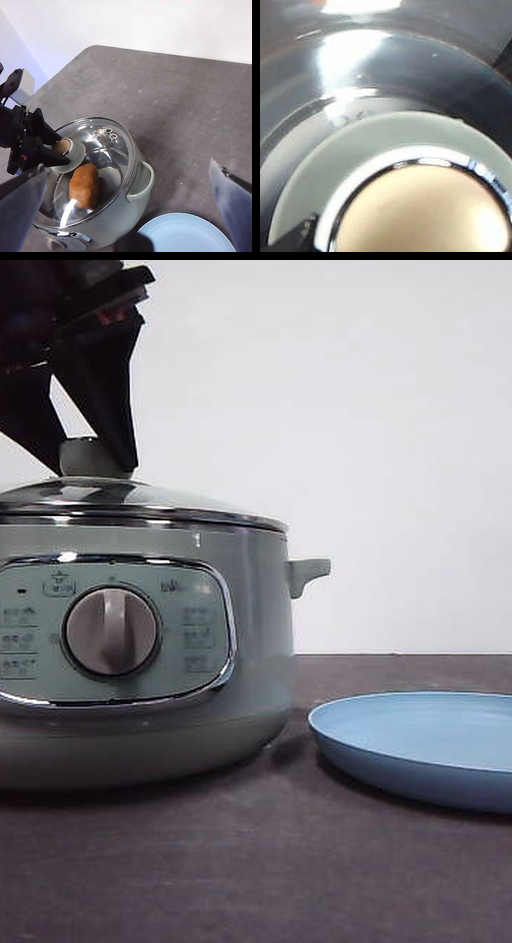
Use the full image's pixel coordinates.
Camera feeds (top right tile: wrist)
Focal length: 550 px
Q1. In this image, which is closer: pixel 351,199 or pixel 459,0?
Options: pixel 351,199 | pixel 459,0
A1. pixel 351,199

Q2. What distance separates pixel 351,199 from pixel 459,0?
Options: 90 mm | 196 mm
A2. 90 mm

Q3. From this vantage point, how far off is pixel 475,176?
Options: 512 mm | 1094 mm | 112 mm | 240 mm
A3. 112 mm

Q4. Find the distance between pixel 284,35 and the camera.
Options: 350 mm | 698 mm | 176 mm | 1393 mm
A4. 176 mm

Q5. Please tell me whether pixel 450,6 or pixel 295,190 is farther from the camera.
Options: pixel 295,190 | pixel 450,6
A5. pixel 450,6

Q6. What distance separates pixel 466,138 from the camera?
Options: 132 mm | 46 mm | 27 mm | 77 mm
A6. 132 mm

